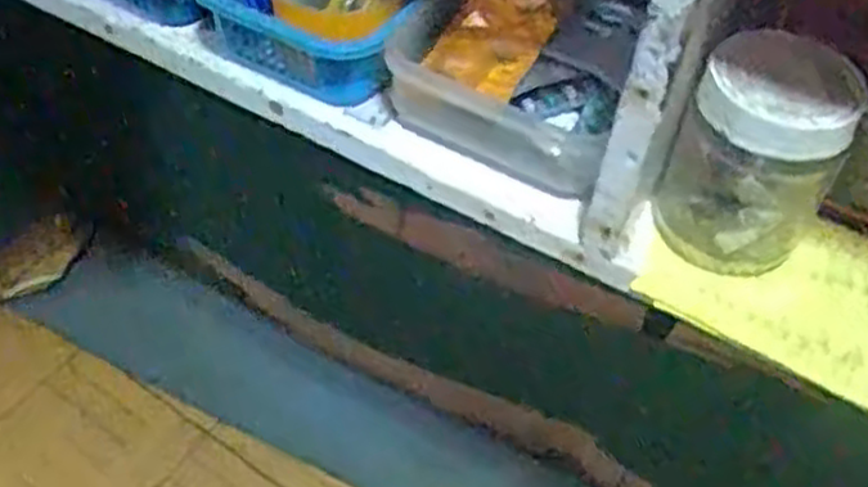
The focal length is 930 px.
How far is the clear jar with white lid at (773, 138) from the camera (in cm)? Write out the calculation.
Edge pixels: (806, 38), (711, 272)
Actual size ≈ 12.3 cm
Apparent size = √((806 - 711)² + (272 - 38)²) = 253 px
Distance from the camera = focal length · actual size / apparent size = 930 · 12.3 / 253 = 45.2 cm
